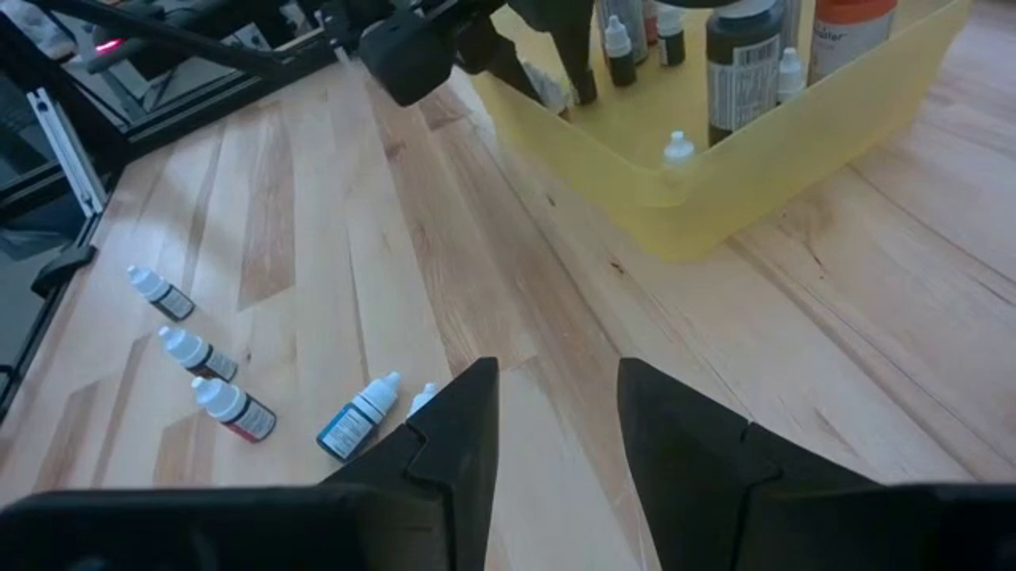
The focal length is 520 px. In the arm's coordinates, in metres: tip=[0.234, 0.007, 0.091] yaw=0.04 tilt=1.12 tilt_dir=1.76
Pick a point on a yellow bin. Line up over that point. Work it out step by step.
Yellow bin: at (683, 206)
Going straight down, the gripper lands at: (626, 536)
Error right in the picture ≈ 0.048 m
Error up in the picture ≈ 0.123 m
Picture right, in the arm's axes = (cos(yaw), sin(yaw)) = (cos(0.04), sin(0.04)) = (0.999, 0.040)
Picture up, in the arm's axes = (-sin(yaw), cos(yaw)) = (-0.040, 0.999)
Move = error right · picture right + error up · picture up = 0.048 · (0.999, 0.040) + 0.123 · (-0.040, 0.999) = (0.043, 0.125) m
New position = tip + move = (0.234, 0.007) + (0.043, 0.125) = (0.277, 0.132) m
Distance to move = √(0.043² + 0.125²) = 0.132 m
Already lined up (within 0.02 m)? 0.132 ≥ 0.02, so no
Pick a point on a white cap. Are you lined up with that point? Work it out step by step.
White cap: at (615, 34)
Going straight down, the gripper lands at: (626, 536)
Error right in the picture ≈ 0.043 m (measured in the arm's xy plane; from this camera angle, the point appears left of the landing spot)
Error up in the picture ≈ 0.319 m
Picture right, in the arm's axes = (cos(yaw), sin(yaw)) = (cos(0.04), sin(0.04)) = (0.999, 0.040)
Picture up, in the arm's axes = (-sin(yaw), cos(yaw)) = (-0.040, 0.999)
Move = error right · picture right + error up · picture up = 0.043 · (0.999, 0.040) + 0.319 · (-0.040, 0.999) = (0.030, 0.320) m
New position = tip + move = (0.234, 0.007) + (0.030, 0.320) = (0.264, 0.327) m
Distance to move = √(0.030² + 0.320²) = 0.321 m
Lined up (within 0.02 m)? 0.321 ≥ 0.02, so no
